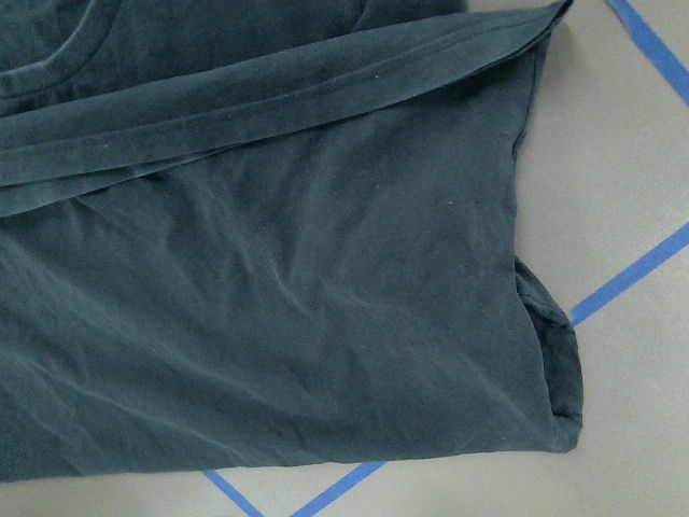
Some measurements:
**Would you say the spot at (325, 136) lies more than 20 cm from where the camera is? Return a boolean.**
true

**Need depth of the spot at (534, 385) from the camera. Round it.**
roughly 29 cm

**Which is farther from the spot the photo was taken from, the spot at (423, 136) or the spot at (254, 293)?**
the spot at (254, 293)

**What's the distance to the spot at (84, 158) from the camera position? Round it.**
roughly 31 cm

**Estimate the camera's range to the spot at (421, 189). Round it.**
roughly 28 cm

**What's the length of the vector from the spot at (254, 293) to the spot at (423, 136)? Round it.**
roughly 14 cm

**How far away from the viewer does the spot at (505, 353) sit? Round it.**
roughly 29 cm

